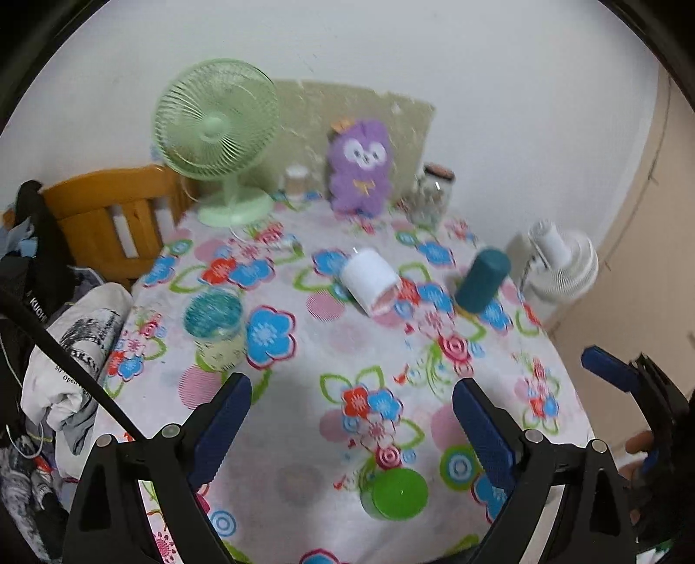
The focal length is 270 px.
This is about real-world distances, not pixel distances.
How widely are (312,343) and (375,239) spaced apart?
0.28 m

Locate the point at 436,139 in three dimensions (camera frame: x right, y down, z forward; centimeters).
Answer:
(21.7, -41.1, 55.8)

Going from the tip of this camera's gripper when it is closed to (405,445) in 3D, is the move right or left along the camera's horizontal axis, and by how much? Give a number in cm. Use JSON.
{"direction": "right", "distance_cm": 5.9}

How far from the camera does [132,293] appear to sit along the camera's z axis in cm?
54.5

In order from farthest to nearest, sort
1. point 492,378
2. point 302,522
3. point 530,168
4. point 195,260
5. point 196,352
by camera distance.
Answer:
point 530,168 > point 195,260 > point 492,378 > point 196,352 > point 302,522

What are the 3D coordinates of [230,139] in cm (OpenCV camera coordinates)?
(-18.5, -25.4, 32.6)

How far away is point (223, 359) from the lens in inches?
10.16

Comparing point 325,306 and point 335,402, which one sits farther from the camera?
point 325,306

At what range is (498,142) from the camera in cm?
56.2

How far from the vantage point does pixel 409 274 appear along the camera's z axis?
1.488 ft

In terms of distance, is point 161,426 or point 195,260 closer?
point 161,426

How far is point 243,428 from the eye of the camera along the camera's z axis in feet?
0.78

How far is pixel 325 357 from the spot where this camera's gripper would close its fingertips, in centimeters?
19.0

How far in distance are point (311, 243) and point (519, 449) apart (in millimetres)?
455

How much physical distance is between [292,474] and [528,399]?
12.93 inches

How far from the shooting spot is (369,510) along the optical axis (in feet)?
0.61

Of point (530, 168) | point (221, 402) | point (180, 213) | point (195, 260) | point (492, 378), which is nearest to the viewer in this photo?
point (221, 402)

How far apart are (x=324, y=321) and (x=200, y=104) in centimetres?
37.8

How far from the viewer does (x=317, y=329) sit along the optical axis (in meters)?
0.34

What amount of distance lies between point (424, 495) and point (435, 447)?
0.266ft

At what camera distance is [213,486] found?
0.613 ft

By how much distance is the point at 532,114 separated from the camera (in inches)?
18.94

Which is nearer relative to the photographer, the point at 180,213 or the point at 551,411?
the point at 551,411

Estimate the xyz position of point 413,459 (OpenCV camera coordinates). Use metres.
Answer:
(0.066, 0.165, 0.241)

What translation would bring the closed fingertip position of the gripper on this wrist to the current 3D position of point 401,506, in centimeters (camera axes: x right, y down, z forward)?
(4.2, 13.1, 3.8)

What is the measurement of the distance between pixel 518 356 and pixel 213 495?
1.469 ft

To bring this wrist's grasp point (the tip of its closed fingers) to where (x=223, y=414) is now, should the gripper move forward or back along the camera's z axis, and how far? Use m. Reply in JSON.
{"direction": "back", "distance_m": 0.049}
